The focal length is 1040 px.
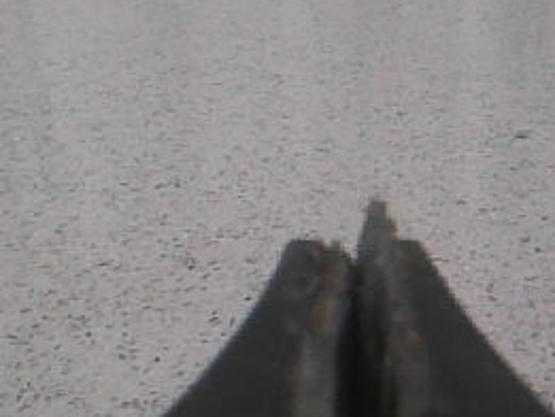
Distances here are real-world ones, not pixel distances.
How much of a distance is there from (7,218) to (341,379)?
304mm

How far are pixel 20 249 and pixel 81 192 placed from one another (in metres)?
0.044

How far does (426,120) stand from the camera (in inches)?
17.44

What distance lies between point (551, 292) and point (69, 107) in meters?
0.258

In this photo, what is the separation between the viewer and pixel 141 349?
0.989 ft

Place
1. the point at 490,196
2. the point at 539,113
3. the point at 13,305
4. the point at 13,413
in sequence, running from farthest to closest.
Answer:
the point at 539,113 > the point at 490,196 > the point at 13,305 > the point at 13,413

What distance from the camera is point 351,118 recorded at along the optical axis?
1.478ft

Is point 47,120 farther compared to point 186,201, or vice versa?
point 47,120

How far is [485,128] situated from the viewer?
43.2cm

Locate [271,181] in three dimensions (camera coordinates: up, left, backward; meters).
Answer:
(0.010, 0.002, -0.397)

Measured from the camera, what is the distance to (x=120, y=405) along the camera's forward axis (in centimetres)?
28.0

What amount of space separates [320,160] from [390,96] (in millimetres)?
78

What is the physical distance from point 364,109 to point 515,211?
0.118 metres

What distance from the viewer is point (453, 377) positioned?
0.292ft

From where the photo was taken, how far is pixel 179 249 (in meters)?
0.353

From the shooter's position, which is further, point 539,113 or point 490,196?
point 539,113

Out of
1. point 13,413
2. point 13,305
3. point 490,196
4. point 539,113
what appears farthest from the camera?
point 539,113

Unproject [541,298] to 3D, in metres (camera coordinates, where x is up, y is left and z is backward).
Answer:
(-0.027, -0.078, -0.310)

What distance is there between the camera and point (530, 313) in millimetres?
303

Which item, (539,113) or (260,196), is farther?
(539,113)

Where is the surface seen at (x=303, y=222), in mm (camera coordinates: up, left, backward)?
(-5, -9, -365)

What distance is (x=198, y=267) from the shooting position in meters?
0.341
